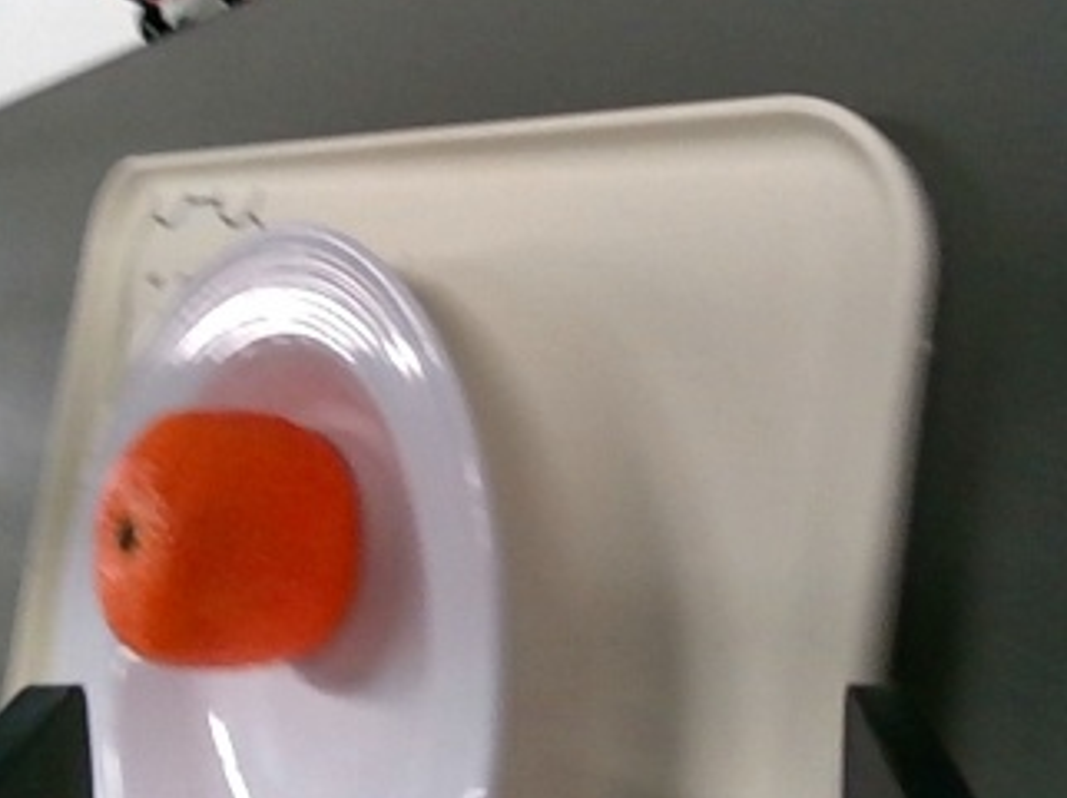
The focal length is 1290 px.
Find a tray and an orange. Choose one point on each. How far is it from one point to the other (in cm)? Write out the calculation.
Tray: at (674, 296), depth ≈ 27.4 cm
Orange: at (226, 511), depth ≈ 31.6 cm
Difference in the image plane ≈ 11.8 cm
Depth difference = 31.6 - 27.4 = 4.2 cm
Total distance = sqrt(difference in the image plane^2 + depth difference^2) = sqrt(11.8^2 + 4.2^2) = 12.5 cm
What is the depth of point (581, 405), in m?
0.291
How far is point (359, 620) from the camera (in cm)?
34.4
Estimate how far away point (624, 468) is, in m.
0.277
